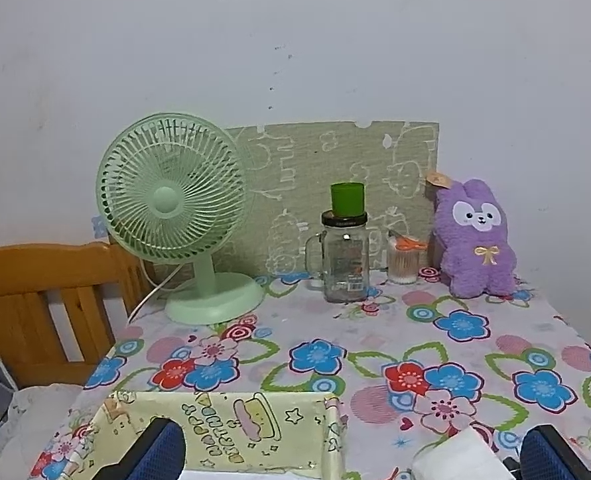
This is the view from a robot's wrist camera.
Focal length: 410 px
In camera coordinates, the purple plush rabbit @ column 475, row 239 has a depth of 0.63 m.
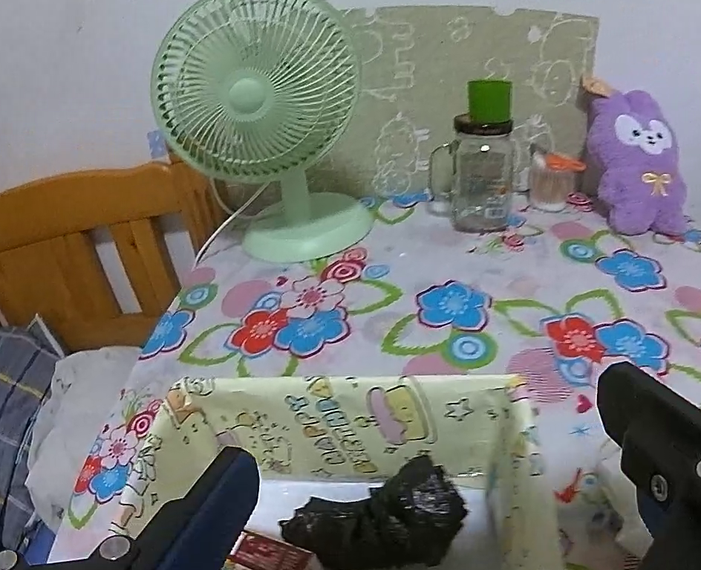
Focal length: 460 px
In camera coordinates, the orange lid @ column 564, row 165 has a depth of 0.53 m.
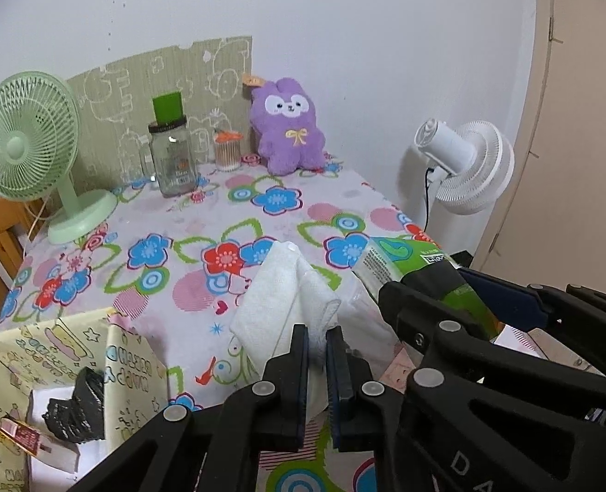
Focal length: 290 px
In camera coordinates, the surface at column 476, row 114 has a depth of 0.80 m.
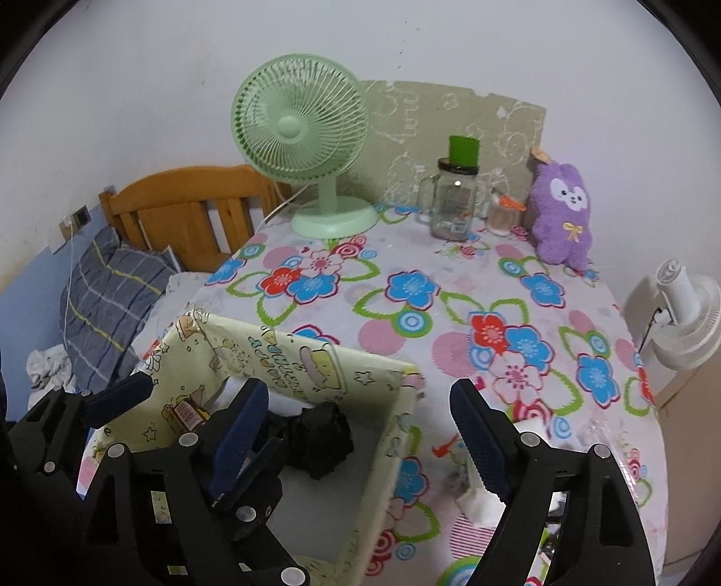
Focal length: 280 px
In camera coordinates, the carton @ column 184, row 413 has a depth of 0.18 m.
